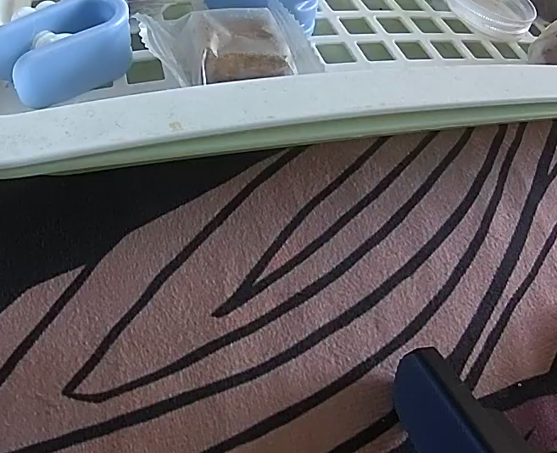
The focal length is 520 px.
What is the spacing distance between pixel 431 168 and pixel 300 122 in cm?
6.6

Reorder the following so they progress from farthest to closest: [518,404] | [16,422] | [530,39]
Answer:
1. [530,39]
2. [518,404]
3. [16,422]

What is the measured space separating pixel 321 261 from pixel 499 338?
53mm

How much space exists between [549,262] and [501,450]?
3.43 inches

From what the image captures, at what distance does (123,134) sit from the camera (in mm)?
99

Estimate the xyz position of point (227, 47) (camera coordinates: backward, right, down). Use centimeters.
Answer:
(-13.1, -1.2, -4.7)

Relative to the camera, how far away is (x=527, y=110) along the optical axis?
0.436 ft

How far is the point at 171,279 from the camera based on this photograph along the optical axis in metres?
0.123

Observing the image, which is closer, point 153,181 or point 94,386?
point 94,386

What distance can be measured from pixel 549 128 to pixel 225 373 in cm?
15.3

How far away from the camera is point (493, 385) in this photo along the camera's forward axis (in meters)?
0.121

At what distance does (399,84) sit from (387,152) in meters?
0.041

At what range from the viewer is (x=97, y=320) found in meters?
0.114

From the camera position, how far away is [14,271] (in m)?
0.116

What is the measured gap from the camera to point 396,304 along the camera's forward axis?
12.9 centimetres

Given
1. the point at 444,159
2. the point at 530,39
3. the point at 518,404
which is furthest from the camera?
the point at 530,39

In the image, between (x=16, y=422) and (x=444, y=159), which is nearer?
(x=16, y=422)

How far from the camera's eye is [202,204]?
0.449 ft

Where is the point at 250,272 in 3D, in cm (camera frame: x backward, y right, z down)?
(-12.8, -0.7, 1.1)

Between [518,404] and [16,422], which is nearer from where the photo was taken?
[16,422]

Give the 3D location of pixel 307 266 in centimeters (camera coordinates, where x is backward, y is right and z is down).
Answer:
(-13.2, 0.7, 1.0)

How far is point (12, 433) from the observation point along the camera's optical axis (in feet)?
0.311

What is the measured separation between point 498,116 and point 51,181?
0.124m
